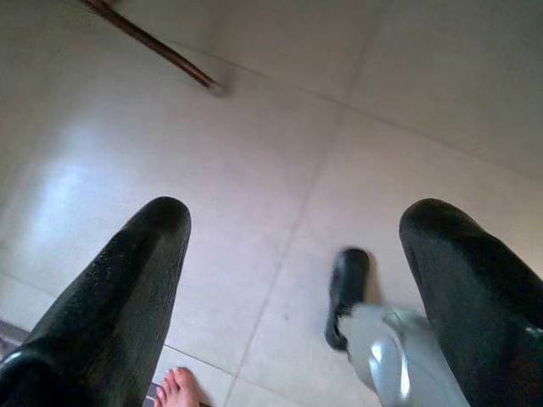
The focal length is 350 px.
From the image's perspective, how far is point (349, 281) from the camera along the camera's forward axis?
0.615m

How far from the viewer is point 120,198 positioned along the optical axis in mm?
696

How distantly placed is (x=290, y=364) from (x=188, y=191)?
388 mm

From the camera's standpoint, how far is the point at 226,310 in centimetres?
66.3

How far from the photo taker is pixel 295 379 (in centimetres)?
65.1

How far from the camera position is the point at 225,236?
671 mm

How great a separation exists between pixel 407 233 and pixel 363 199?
1.923 ft

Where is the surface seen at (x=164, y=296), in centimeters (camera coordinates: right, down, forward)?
(-2.6, 2.2, 8.0)

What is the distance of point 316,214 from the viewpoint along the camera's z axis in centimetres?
66.9

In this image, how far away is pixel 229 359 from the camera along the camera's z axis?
657 mm

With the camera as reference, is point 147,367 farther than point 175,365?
No

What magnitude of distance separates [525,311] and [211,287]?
2.120 feet

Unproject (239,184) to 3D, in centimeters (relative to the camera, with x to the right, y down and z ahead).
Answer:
(-6.8, -3.5, 67.7)

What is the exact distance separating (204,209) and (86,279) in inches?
24.49

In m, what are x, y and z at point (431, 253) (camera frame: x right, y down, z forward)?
(0.039, 0.013, 0.085)

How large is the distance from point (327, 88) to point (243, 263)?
384mm

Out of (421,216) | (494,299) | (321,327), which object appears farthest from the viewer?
(321,327)

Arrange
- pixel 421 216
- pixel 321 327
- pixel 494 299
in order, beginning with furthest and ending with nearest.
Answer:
pixel 321 327, pixel 421 216, pixel 494 299

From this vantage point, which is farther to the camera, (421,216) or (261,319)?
(261,319)

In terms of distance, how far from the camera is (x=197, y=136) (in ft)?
2.273

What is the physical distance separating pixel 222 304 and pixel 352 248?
27.1cm

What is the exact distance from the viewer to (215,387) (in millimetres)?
655

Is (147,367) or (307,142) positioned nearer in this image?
(147,367)
